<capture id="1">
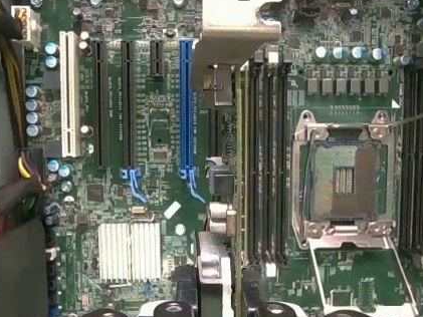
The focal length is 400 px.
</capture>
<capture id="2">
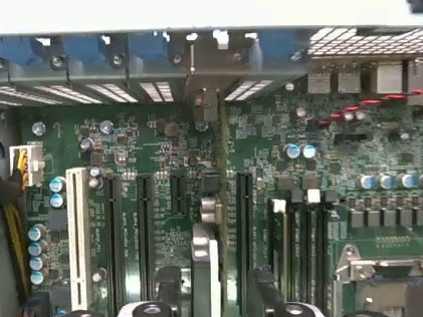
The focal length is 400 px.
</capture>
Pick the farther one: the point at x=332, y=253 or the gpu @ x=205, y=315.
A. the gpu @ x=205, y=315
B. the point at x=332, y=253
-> B.
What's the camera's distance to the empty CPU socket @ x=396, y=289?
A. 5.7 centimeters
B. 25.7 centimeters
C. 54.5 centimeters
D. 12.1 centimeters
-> B.
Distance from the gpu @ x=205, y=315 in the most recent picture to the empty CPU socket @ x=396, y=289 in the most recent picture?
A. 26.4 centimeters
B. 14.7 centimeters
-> B.
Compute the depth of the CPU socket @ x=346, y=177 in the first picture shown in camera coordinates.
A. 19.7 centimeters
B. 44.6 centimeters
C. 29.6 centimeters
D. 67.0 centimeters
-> C.
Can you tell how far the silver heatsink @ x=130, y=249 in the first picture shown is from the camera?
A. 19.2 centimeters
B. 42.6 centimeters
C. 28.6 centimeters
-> C.
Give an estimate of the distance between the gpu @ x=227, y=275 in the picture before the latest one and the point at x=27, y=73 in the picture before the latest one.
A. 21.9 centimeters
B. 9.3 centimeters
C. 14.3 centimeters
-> A.
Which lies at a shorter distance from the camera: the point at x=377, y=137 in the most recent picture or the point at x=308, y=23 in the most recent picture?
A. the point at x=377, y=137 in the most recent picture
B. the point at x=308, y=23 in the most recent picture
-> B.
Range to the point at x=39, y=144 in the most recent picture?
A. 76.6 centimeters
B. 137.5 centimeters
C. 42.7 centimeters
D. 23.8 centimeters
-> D.
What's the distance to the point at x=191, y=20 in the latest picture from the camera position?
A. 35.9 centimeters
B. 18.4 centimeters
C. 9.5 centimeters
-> C.
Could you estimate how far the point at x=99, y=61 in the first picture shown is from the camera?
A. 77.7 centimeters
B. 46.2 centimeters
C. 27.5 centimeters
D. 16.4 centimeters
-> C.
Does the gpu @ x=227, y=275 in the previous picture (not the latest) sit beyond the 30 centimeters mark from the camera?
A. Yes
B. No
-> B.
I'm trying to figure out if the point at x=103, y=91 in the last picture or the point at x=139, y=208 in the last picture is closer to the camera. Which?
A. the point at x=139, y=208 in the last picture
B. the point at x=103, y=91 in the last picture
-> B.
